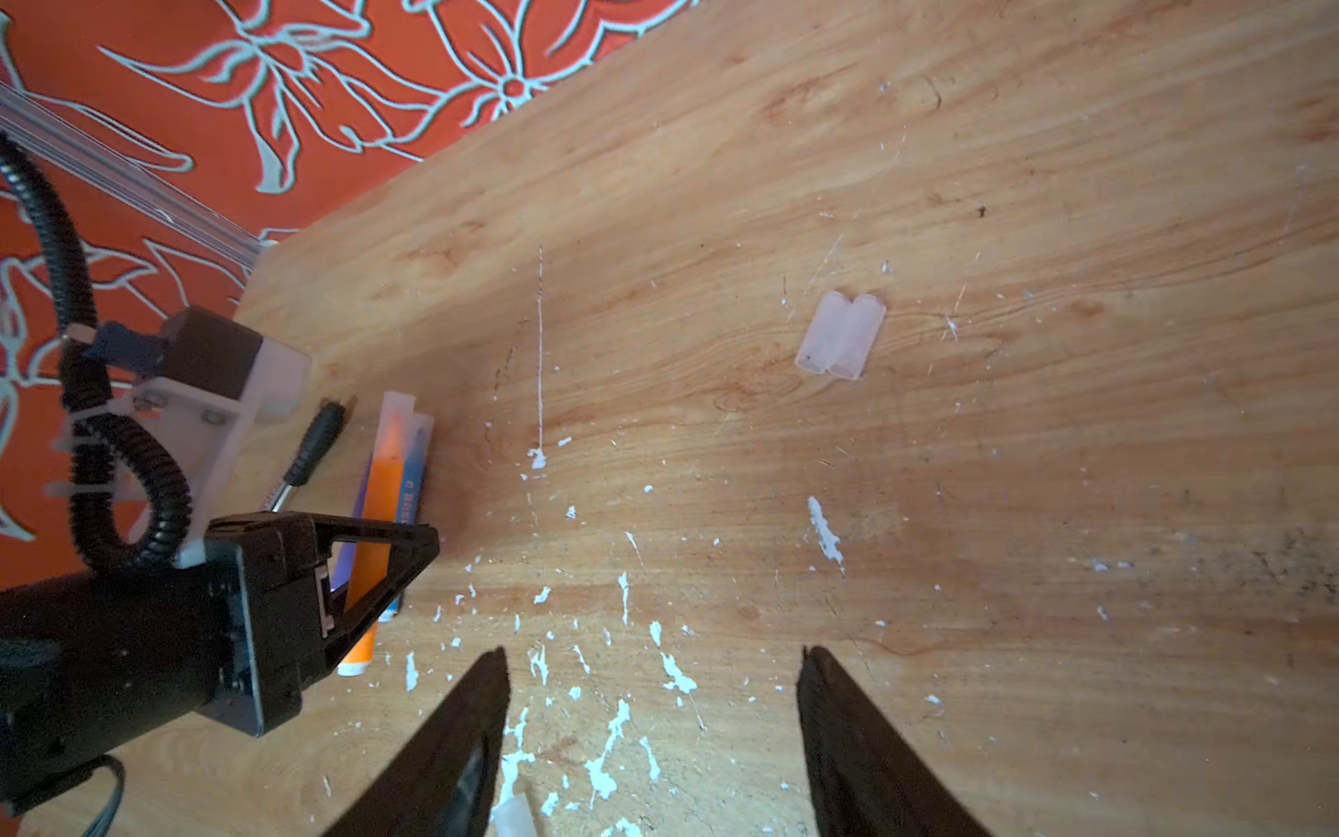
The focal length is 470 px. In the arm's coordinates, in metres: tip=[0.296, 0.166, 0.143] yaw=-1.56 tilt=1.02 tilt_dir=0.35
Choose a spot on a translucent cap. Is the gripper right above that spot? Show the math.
Translucent cap: at (844, 329)
Going straight down, the gripper lands at: (797, 663)
Gap right in the image ~ 0.044 m
Gap up in the image ~ 0.133 m
Image right, in the arm's axes = (cos(yaw), sin(yaw)) = (cos(-1.56), sin(-1.56)) = (0.011, -1.000)
Image up, in the arm's axes = (-sin(yaw), cos(yaw)) = (1.000, 0.011)
Move = gap right * image right + gap up * image up = 0.044 * (0.011, -1.000) + 0.133 * (1.000, 0.011) = (0.133, -0.043) m
Goal = tip + move = (0.296, 0.166) + (0.133, -0.043) = (0.429, 0.123) m
Length of the move = sqrt(0.133**2 + (-0.043)**2) = 0.140 m
Lined up (within 0.02 m)? 0.140 >= 0.02, so no
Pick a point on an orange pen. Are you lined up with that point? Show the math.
Orange pen: at (379, 565)
Going straight down, the gripper lands at: (797, 663)
Gap right in the image ~ -0.196 m
Gap up in the image ~ 0.044 m
Image right, in the arm's axes = (cos(yaw), sin(yaw)) = (cos(-1.56), sin(-1.56)) = (0.011, -1.000)
Image up, in the arm's axes = (-sin(yaw), cos(yaw)) = (1.000, 0.011)
Move = gap right * image right + gap up * image up = -0.196 * (0.011, -1.000) + 0.044 * (1.000, 0.011) = (0.042, 0.196) m
Goal = tip + move = (0.296, 0.166) + (0.042, 0.196) = (0.338, 0.362) m
Length of the move = sqrt(0.042**2 + 0.196**2) = 0.200 m
Lined up (within 0.02 m)? 0.200 >= 0.02, so no
